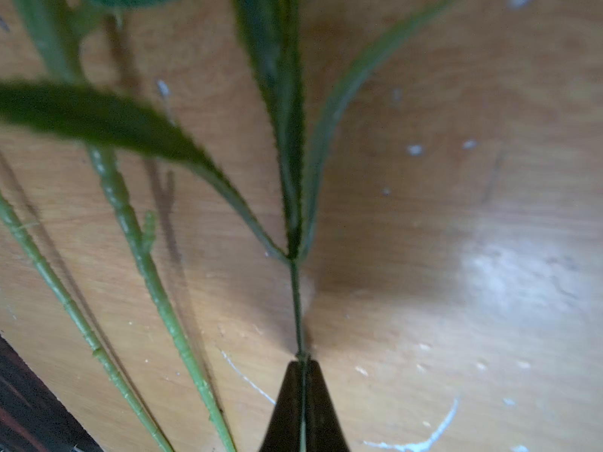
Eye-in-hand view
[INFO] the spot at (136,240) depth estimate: 9 centimetres.
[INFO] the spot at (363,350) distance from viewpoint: 9 centimetres.
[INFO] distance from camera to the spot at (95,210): 9 centimetres.
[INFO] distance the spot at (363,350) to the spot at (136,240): 9 centimetres.
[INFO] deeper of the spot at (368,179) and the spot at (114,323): The spot at (114,323).
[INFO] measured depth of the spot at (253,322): 10 centimetres.
